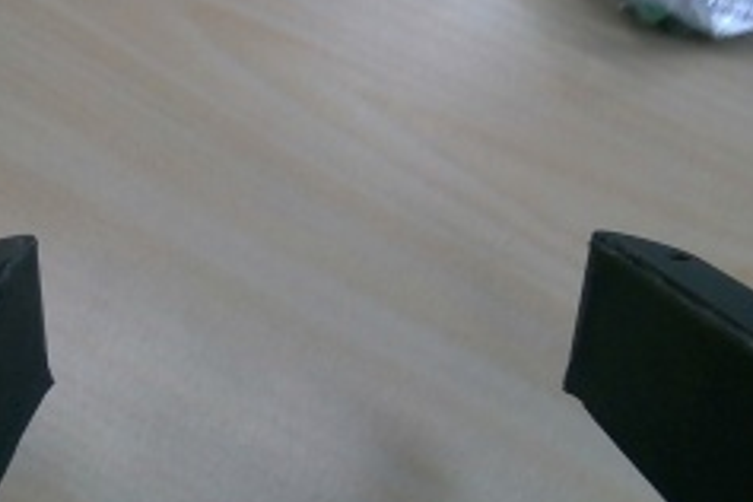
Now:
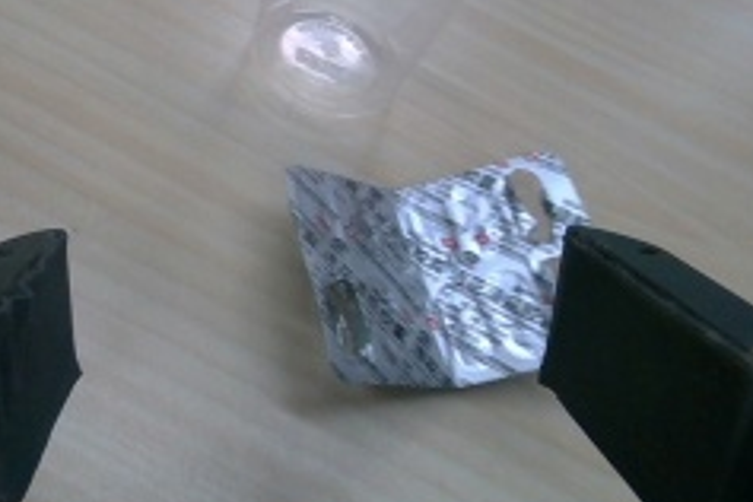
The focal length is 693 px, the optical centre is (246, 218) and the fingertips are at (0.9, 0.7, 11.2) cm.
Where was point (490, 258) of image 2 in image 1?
out of view
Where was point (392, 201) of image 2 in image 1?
out of view
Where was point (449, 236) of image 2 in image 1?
out of view
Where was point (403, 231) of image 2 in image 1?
out of view
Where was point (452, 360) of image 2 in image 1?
[710, 19]
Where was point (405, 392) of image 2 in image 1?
[677, 27]
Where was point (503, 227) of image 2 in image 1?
out of view
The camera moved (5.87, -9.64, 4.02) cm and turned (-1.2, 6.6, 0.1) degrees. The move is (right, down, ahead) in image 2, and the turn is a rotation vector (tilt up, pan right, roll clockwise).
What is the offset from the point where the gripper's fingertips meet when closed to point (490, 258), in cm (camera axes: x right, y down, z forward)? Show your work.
Same point in image 1: out of view, so can't triangulate
Estimated depth ≈ 17.8 cm
Right of the camera = (x - centre x) * depth / focal length = (490 - 246) * 17.8 / 693 = 6.3 cm
Down from the camera = (y - centre y) * depth / focal length = (258 - 218) * 17.8 / 693 = 1.0 cm
From the fingertips = (right, down, depth) - fingertips = (6.3, 1.0, 17.8) - (0.9, 0.7, 11.2) = (5.4, 0.3, 6.6) cm
Between the fingers? no
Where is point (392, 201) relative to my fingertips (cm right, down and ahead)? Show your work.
Same point in image 1: out of view, so can't triangulate
Estimated depth ≈ 18.6 cm
Right of the camera = (x - centre x) * depth / focal length = (392 - 246) * 18.6 / 693 = 3.9 cm
Down from the camera = (y - centre y) * depth / focal length = (201 - 218) * 18.6 / 693 = -0.5 cm
From the fingertips = (right, down, depth) - fingertips = (3.9, -0.5, 18.6) - (0.9, 0.7, 11.2) = (3.0, -1.2, 7.4) cm
Between the fingers? no
